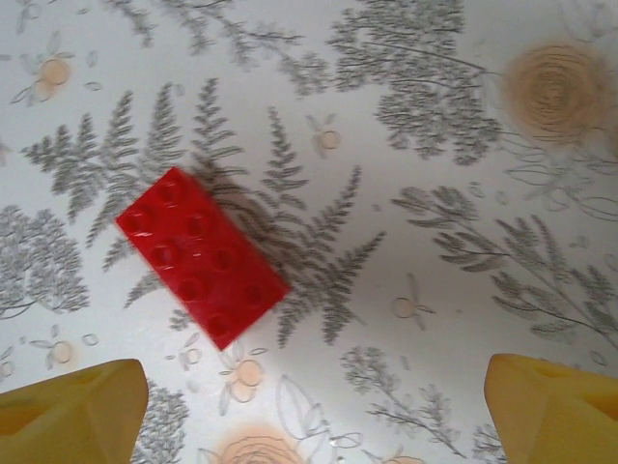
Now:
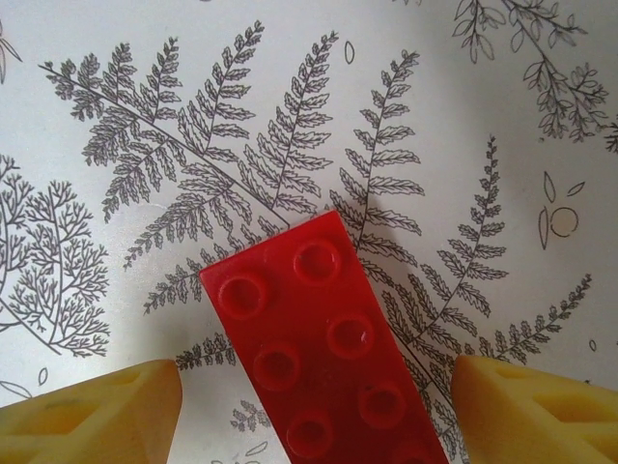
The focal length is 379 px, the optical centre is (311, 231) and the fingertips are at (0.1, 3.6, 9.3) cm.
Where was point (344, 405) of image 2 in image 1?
[204, 267]
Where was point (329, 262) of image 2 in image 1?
[176, 191]
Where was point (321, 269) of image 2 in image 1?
[172, 196]
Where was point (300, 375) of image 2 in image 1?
[174, 256]
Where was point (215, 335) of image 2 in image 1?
[148, 272]
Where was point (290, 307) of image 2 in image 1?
[162, 222]
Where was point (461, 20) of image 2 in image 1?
[232, 53]
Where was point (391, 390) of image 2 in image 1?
[226, 249]
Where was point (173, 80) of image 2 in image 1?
[91, 135]
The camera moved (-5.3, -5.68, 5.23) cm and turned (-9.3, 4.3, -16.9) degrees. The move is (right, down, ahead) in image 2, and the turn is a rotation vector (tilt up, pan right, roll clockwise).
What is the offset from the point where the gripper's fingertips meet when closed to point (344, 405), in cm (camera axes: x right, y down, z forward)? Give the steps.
Match in image 1: (204, 267)
Lens distortion: small
Corrected for the turn = (204, 267) rotated by (9.3, -4.3, 16.9) degrees = (175, 168)
Parallax in y = 168 − 405 = -237 px
Pixels from centre = 168 − 231 = -63 px
Depth = (focal length × move down − pixels from centre × move ahead) / parallax = (379 × (-5.68) − (-63) × 5.23) / (-237) = (-2152.72 − (-329.49)) / (-237) = -1823.23 / (-237) = 7.7 cm
Right of the camera = (x − centre x) × depth / focal length = (344 − 311) × 7.7 / 379 = 0.7 cm
Down from the camera = (y − centre y) × depth / focal length = (405 − 231) × 7.7 / 379 = 3.5 cm
From the fingertips = (right, down, depth) − fingertips = (0.7, 3.5, 7.7) − (0.1, 3.6, 9.3) = (0.6, -0.1, -1.6) cm
Would closing now pinch that exact spot? yes
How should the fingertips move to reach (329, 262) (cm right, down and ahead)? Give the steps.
Match in image 1: (176, 191)
Lens distortion: small
Corrected for the turn = (176, 191) rotated by (9.3, -4.3, 16.9) degrees = (165, 81)
Parallax in y = 81 − 262 = -181 px
Pixels from centre = 81 − 231 = -150 px
Depth = (focal length × move down − pixels from centre × move ahead) / parallax = (379 × (-5.68) − (-150) × 5.23) / (-181) = (-2152.72 − (-784.5)) / (-181) = -1368.22 / (-181) = 7.6 cm
Right of the camera = (x − centre x) × depth / focal length = (329 − 311) × 7.6 / 379 = 0.4 cm
Down from the camera = (y − centre y) × depth / focal length = (262 − 231) × 7.6 / 379 = 0.6 cm
From the fingertips = (right, down, depth) − fingertips = (0.4, 0.6, 7.6) − (0.1, 3.6, 9.3) = (0.3, -3.0, -1.7) cm
Would closing now pinch that exact spot? no
